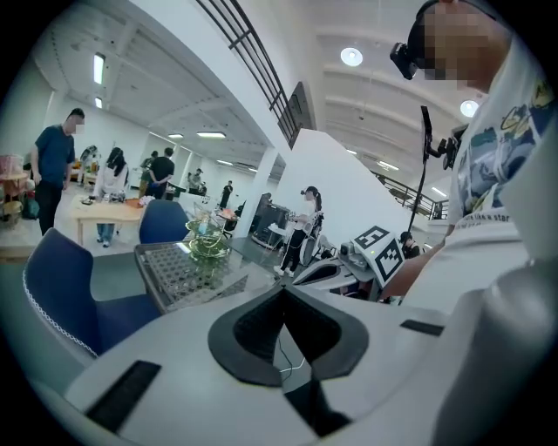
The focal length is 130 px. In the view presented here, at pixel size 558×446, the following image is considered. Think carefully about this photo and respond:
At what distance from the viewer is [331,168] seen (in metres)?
3.465

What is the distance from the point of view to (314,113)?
4.187 meters

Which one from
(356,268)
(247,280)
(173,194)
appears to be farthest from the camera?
(173,194)

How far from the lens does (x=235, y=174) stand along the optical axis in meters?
5.760

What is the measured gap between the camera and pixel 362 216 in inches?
127.89

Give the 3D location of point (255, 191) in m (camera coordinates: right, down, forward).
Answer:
(-0.599, -0.742, 3.131)

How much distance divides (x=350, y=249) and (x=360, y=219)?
366.5 cm

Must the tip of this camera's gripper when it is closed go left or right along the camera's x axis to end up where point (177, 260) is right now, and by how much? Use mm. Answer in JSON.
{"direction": "left", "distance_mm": 557}

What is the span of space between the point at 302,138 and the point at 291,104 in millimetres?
2547

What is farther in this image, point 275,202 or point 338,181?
point 275,202

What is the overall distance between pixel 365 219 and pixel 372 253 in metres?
3.753

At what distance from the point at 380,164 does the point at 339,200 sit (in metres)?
5.532

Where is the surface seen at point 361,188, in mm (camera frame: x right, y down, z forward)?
(2211, -906, 3228)

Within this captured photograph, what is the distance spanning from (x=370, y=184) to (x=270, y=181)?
387.5 centimetres

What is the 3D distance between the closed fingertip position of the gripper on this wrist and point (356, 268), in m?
0.152

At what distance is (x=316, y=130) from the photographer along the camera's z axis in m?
5.188

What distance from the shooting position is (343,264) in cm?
22.9

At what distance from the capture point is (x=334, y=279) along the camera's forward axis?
0.645 ft

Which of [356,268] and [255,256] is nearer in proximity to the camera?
[356,268]

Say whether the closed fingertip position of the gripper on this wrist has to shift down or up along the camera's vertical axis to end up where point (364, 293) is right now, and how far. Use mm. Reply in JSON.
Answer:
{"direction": "down", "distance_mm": 68}

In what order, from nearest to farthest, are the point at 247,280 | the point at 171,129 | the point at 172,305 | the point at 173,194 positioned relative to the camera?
the point at 172,305
the point at 247,280
the point at 173,194
the point at 171,129

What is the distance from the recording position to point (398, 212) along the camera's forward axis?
2920 millimetres

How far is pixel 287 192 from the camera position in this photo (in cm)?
388.9

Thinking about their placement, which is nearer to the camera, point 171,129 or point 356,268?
point 356,268

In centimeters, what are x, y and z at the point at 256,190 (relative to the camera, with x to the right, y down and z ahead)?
(-57.7, -76.3, 312.7)

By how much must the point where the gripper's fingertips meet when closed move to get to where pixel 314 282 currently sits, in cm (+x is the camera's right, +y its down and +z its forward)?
(4.7, 4.7, 9.2)

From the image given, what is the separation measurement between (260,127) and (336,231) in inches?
122.53
